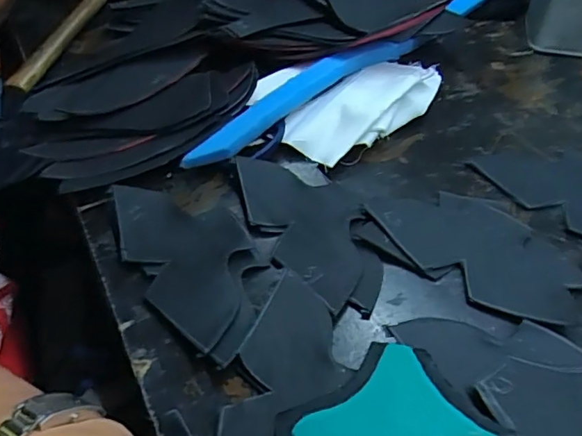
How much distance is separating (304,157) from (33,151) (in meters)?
0.254

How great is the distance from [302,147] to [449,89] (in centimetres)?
18.2

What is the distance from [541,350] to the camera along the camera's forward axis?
1.113 feet

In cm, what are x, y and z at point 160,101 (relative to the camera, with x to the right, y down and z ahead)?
(-13.2, -11.8, 53.1)

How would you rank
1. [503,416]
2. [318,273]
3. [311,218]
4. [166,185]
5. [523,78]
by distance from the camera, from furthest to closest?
[523,78] → [166,185] → [311,218] → [318,273] → [503,416]

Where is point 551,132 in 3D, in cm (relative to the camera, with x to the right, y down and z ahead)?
(25.8, -8.4, 50.1)

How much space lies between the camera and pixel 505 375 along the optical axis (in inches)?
12.93

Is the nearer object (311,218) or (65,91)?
(311,218)

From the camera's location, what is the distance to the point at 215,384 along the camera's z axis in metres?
0.350

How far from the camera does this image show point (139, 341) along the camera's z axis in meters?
0.373

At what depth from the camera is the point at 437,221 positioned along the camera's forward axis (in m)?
0.421

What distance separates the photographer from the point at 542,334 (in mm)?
348

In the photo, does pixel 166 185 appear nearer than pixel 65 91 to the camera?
Yes

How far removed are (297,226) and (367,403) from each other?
0.162 m

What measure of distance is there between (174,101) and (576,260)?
396 millimetres

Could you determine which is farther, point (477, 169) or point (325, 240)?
point (477, 169)

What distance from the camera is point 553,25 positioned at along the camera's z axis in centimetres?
55.5

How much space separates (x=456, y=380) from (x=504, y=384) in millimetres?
31

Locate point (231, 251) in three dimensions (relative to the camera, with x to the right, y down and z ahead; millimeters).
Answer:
(-46, 26, 406)

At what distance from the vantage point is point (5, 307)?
0.602 m

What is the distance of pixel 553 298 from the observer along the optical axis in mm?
368

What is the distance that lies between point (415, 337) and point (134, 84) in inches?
15.57

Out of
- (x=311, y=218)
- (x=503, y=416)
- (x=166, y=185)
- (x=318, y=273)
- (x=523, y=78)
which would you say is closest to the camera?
(x=503, y=416)
